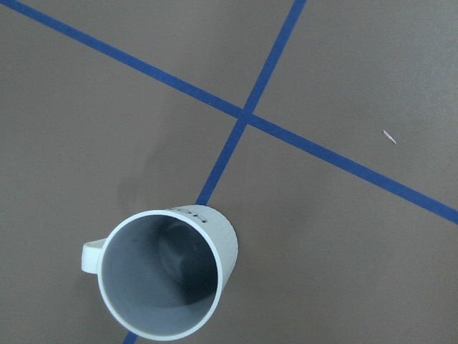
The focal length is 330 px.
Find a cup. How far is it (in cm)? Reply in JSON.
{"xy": [162, 266], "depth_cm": 29.9}
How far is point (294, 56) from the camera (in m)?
0.293
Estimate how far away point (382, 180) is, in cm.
27.8
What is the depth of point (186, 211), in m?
0.237
